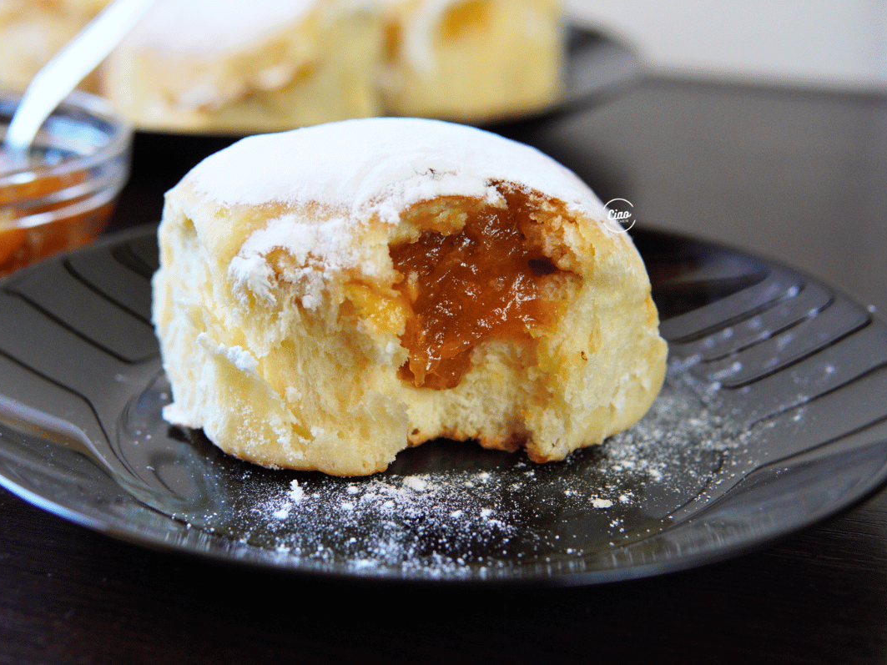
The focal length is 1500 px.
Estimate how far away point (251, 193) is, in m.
0.249
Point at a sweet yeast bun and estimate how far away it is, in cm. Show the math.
Location: (397, 298)
Opposite edges: (153, 280), (653, 319)
Span in pixels = sqrt((653 - 153)**2 + (319 - 280)**2) = 502 px
Actual span ~ 8.5 cm
Depth = focal length * actual span / span in pixels = 1500 * 8.5 / 502 = 25.4 cm
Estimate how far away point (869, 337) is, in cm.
26.9
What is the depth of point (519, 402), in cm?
26.5
